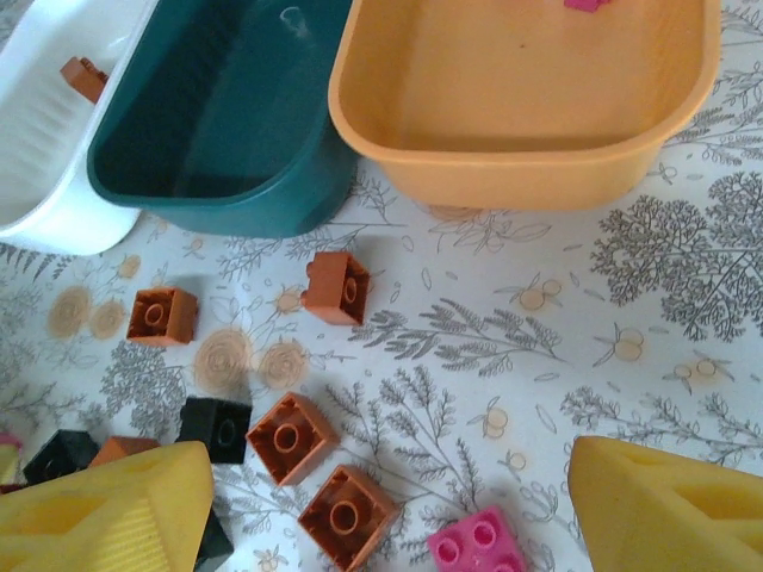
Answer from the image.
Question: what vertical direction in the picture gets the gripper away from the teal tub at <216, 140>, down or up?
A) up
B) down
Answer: B)

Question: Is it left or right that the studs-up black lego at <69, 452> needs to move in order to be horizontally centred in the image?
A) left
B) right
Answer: B)

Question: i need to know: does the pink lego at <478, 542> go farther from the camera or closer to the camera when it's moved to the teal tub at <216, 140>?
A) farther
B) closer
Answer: A)

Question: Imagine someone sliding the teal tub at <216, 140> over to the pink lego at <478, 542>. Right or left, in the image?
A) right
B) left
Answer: A)

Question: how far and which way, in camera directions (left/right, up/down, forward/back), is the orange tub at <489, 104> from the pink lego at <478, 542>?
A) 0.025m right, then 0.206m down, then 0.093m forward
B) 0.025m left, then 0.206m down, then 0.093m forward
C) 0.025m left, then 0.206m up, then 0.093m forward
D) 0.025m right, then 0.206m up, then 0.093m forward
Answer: D)

